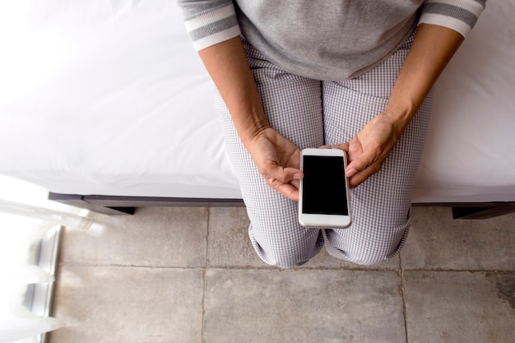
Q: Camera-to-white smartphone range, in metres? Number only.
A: 0.827
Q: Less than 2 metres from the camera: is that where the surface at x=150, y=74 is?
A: yes
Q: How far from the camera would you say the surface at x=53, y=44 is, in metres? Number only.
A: 1.030
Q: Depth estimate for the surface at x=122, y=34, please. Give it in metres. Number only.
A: 1.027
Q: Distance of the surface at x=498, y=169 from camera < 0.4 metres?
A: no
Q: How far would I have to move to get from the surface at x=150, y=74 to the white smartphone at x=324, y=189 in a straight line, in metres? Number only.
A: 0.452
